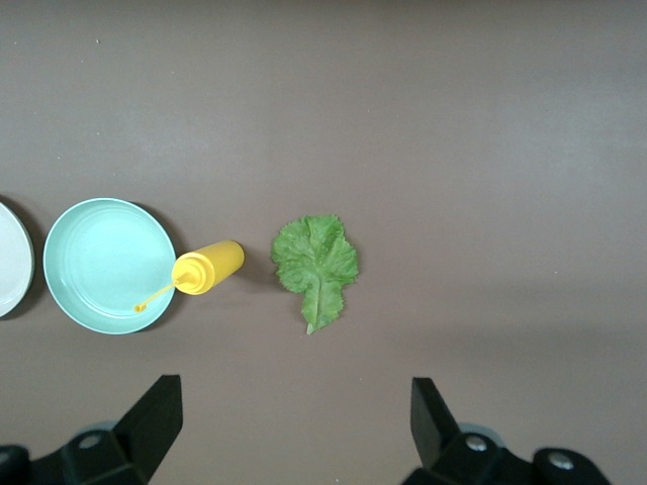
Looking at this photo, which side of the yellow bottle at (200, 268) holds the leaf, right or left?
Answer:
right
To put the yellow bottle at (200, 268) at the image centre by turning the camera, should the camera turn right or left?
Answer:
left
